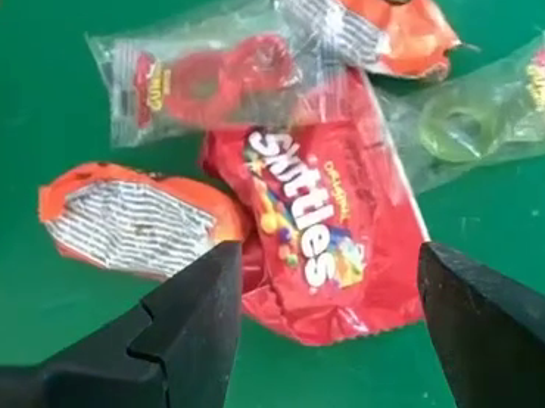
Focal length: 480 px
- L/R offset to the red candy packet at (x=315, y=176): 5 mm left
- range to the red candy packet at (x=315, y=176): 148 mm
